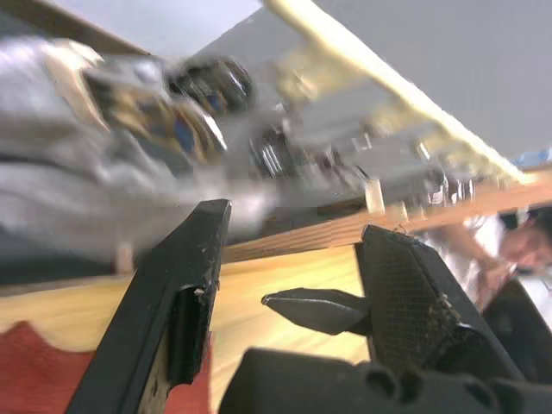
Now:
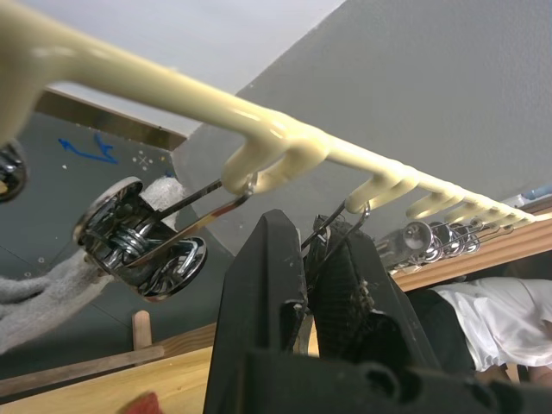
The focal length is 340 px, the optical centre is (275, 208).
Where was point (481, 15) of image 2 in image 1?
out of view
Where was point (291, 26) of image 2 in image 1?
out of view
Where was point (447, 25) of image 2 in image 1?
out of view
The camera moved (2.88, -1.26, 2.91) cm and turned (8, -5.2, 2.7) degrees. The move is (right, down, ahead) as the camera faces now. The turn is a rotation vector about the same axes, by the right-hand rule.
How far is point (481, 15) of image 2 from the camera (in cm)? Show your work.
In image 1: out of view, so can't triangulate
Depth ≈ 68.1 cm
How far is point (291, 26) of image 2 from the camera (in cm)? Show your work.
In image 1: out of view, so can't triangulate
Depth ≈ 88.4 cm
